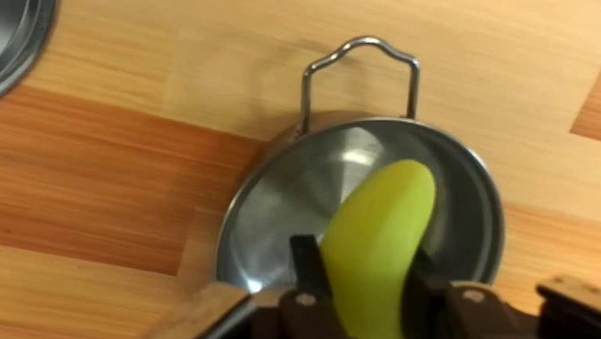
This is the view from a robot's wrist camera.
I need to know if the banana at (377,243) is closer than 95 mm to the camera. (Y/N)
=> N.
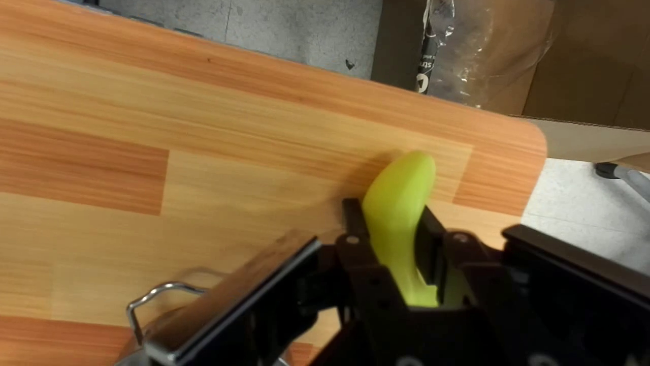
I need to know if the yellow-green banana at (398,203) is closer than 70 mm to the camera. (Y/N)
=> N.
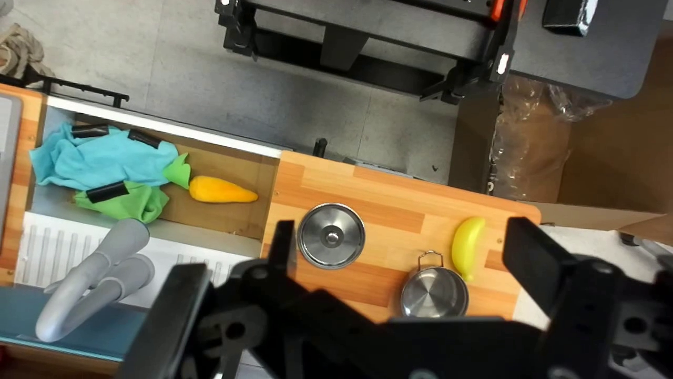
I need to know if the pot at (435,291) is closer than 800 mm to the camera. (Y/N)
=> Y.
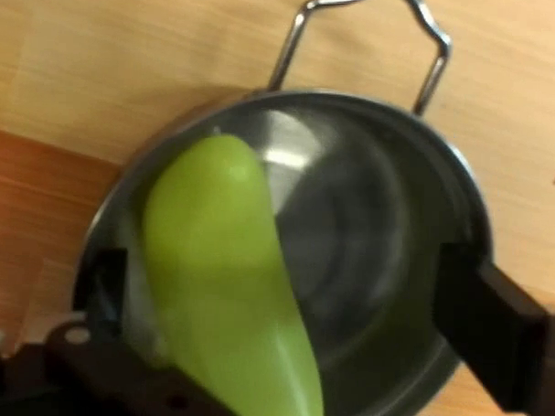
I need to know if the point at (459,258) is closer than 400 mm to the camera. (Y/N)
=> Y.
